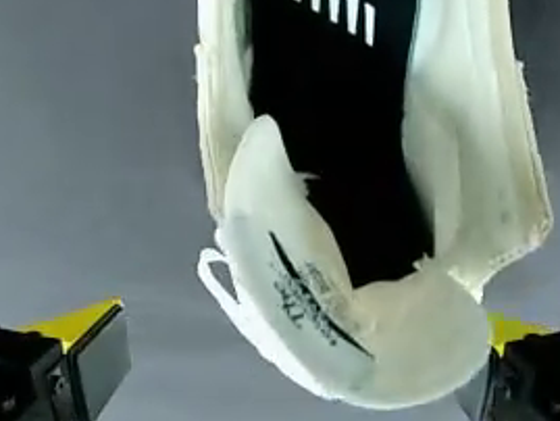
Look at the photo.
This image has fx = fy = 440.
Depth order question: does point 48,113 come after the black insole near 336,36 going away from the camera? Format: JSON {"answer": true}
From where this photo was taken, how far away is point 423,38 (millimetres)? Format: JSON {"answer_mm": 130}
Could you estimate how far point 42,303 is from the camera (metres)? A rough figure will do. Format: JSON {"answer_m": 0.29}
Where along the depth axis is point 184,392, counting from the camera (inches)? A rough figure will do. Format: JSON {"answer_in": 13}
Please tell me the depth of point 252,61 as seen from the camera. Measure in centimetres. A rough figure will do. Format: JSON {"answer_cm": 15}
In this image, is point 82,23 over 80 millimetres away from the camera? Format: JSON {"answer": true}
